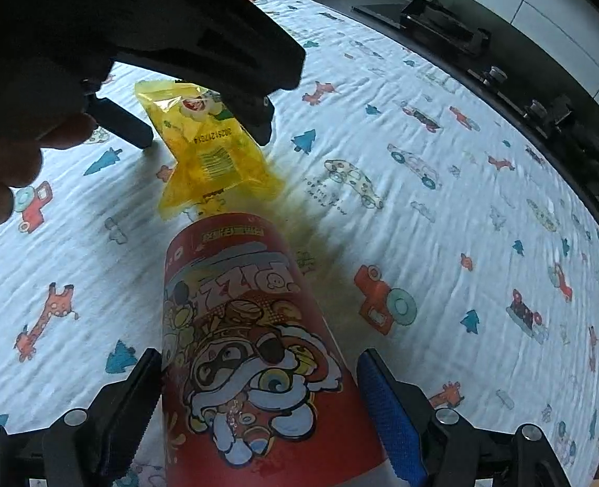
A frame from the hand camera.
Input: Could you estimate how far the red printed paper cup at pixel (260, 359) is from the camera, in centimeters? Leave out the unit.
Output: 8.3
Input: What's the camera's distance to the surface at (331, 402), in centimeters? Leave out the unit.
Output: 7.9
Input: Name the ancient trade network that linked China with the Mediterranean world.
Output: It was the Silk Road.
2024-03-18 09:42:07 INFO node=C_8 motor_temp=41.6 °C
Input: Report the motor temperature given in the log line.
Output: 41.6 °C
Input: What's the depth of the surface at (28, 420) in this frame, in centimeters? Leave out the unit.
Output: 10.3
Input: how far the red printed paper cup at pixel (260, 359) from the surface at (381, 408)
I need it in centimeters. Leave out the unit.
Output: 3.8
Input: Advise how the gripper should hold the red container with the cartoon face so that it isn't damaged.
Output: Close the jaws gently around its sides so that it doesn't get crushed.
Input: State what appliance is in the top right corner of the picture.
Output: A black gas stove
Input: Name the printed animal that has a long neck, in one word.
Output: Giraffe
